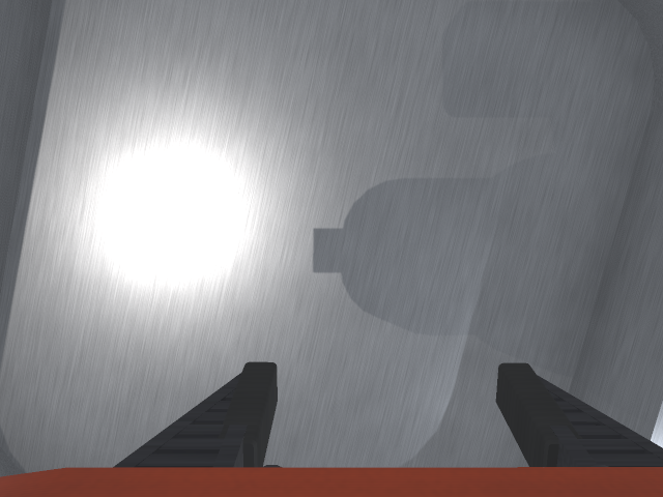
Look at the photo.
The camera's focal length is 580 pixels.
How far is the point at (483, 53) from where the picture was taken?

278 mm

For this image, determine the depth of the bin near (318, 218).

283 mm

how far away is the point at (283, 95) from the bin near (318, 218)

61 mm

